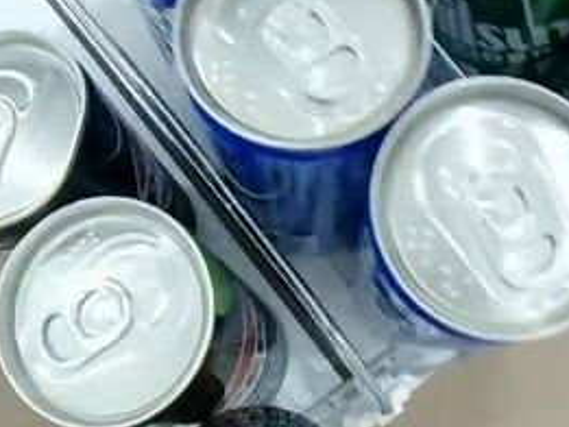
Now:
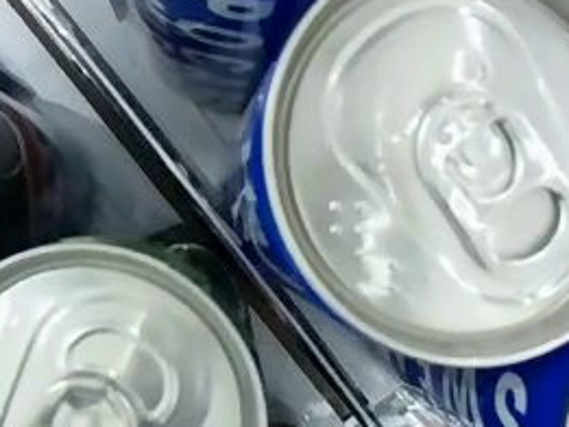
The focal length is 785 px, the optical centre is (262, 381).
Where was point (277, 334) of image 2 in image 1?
[288, 303]
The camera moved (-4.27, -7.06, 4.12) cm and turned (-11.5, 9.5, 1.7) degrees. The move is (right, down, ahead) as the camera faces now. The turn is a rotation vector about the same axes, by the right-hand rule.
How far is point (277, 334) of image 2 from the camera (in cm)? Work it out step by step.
Match in image 1: (288, 303)
Lens distortion: small
Without the rotation = (288, 303) rotated by (11.5, -9.5, -1.7) degrees = (150, 138)
Disparity in y = 138 − 334 = -196 px
Pixels from centre = 138 − 381 = -243 px
Depth = (focal length × move down − pixels from centre × move ahead) ÷ disparity = (785 × (-7.06) − (-243) × 4.12) ÷ (-196) = (-5542.1 − (-1001.16)) ÷ (-196) = -4540.94 ÷ (-196) = 23.2 cm
